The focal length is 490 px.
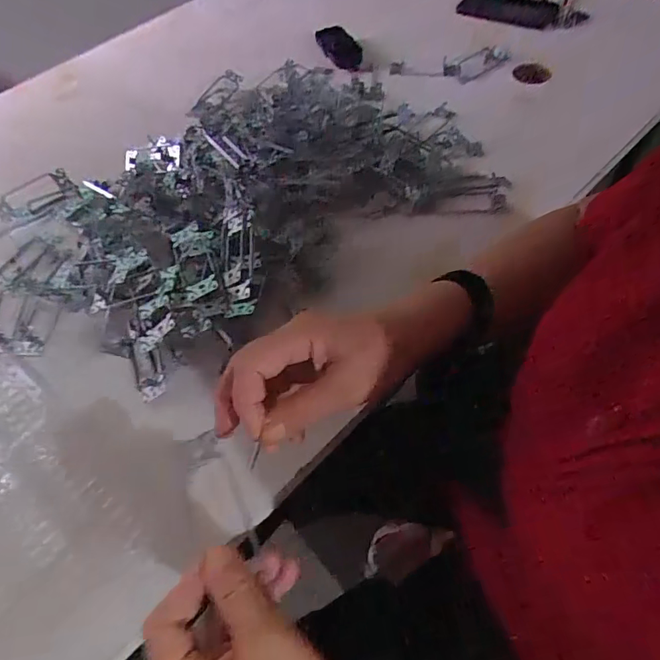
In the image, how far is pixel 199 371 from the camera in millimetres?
503

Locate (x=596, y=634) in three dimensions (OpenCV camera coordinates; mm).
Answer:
(185, 212, 338)

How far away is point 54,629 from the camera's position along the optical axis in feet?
1.287

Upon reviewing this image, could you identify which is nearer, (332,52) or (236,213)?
(236,213)

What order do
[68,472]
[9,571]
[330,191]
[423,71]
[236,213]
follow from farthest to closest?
[423,71] → [330,191] → [236,213] → [68,472] → [9,571]

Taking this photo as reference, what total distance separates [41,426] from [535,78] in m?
0.797

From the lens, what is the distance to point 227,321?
1.717ft

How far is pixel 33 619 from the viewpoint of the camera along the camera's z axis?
395 millimetres

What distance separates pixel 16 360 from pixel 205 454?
0.848 feet

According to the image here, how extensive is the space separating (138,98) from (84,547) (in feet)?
3.060

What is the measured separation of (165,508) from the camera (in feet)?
1.426

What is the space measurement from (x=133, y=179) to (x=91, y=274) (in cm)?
13.4

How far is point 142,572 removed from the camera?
0.415 m

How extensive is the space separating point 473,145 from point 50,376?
591 mm

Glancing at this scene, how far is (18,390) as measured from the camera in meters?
0.510

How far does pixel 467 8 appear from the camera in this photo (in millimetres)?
842

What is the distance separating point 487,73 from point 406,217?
0.336m

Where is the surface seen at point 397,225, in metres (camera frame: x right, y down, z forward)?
(0.081, -0.126, 0.587)

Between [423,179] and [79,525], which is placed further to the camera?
[423,179]

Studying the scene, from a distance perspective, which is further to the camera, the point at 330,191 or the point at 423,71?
the point at 423,71

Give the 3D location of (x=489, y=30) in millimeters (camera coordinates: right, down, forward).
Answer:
(265, -497, 808)

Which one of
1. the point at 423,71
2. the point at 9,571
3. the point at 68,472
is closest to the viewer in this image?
the point at 9,571

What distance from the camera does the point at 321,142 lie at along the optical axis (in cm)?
63.0
